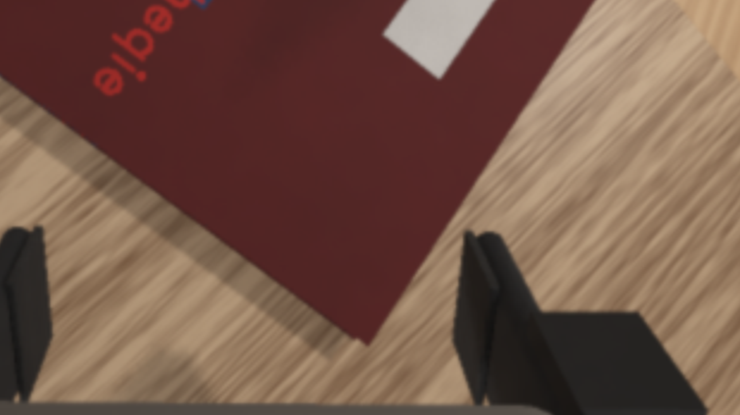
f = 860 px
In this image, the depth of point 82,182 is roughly 20 cm.
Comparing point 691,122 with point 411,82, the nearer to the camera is point 411,82.
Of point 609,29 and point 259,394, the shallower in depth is point 259,394.
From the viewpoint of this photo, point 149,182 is 20 cm away.
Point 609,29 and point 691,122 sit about 4 cm from each other.
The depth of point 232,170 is 20 cm.
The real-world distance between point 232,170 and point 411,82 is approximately 5 cm.
